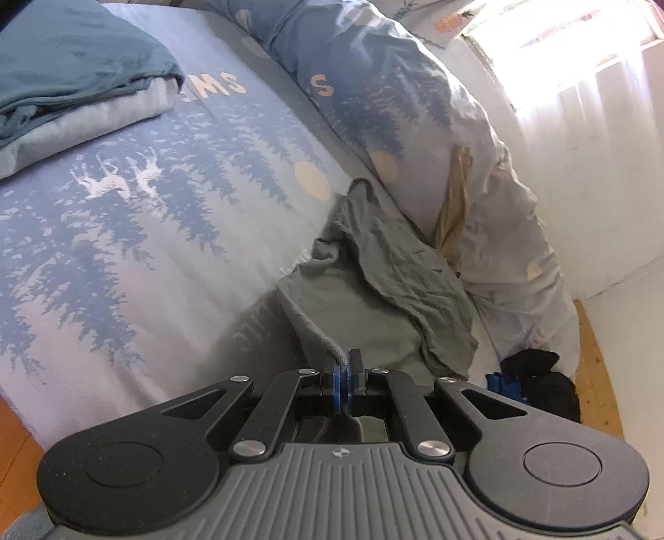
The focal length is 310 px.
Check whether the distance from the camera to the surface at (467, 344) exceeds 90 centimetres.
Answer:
No.
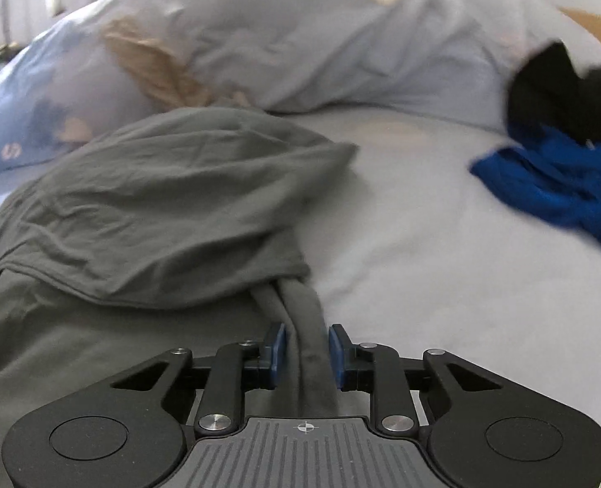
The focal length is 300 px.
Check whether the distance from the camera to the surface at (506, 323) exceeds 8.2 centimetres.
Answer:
Yes.
